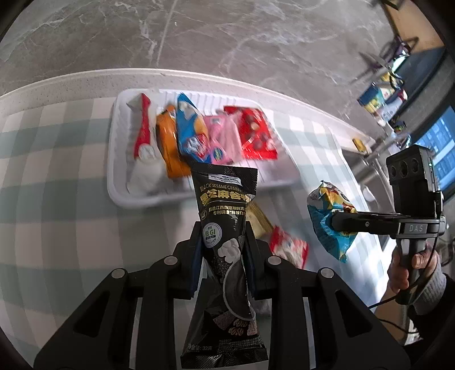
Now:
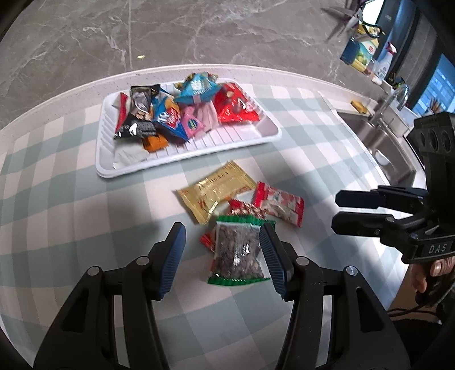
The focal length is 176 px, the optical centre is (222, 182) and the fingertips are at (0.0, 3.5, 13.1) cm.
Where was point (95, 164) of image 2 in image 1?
[106, 182]
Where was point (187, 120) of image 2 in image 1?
[213, 148]
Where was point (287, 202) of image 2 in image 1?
[297, 248]
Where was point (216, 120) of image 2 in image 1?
[240, 152]
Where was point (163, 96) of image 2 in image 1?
[191, 112]
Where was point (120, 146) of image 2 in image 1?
[138, 166]
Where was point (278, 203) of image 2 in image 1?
[290, 250]
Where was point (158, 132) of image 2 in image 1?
[183, 158]
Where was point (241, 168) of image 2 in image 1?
[260, 209]
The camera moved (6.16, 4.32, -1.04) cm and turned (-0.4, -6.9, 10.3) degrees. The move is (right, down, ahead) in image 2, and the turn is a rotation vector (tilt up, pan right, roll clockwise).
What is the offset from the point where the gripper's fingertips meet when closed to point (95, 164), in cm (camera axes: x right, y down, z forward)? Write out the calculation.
In image 1: (106, 182)
Lens distortion: too large to triangulate
Depth by eye ≈ 17.3 cm
Right of the camera ≈ -15.4 cm
Down from the camera ≈ -2.2 cm
Offset = (right, down, depth) - fingertips = (-15.4, -2.2, 17.3) - (0.0, 3.5, 13.1) = (-15.4, -5.7, 4.2) cm
Would closing now pinch that exact spot? no
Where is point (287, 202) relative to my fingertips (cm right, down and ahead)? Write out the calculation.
In image 1: (297, 248)
Lens distortion: too large to triangulate
Depth by eye ≈ 21.5 cm
Right of the camera ≈ 8.5 cm
Down from the camera ≈ 2.5 cm
Offset = (right, down, depth) - fingertips = (8.5, 2.5, 21.5) - (0.0, 3.5, 13.1) = (8.5, -1.0, 8.4) cm
Would closing now pinch that exact spot? no
